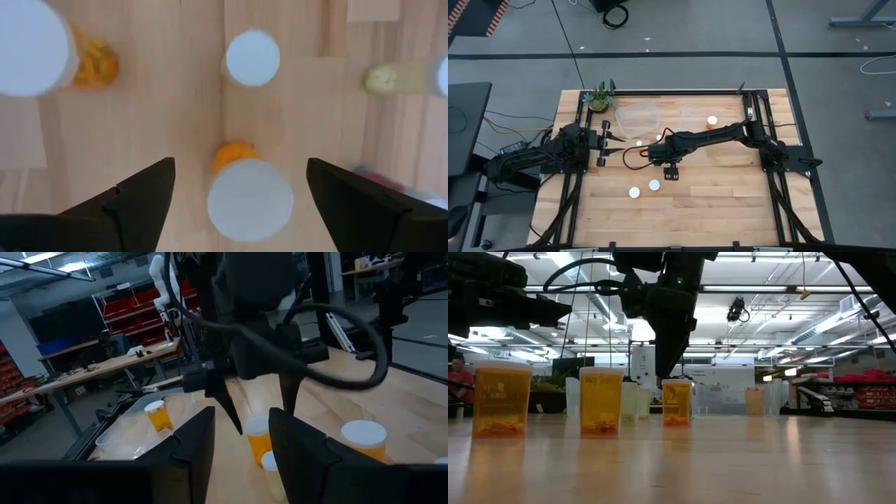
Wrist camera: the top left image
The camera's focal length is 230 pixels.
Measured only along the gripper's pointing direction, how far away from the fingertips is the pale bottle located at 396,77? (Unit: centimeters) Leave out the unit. 6.1
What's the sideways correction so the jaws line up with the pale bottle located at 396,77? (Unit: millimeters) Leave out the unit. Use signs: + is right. 108
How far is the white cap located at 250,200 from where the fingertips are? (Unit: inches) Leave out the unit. 0.7
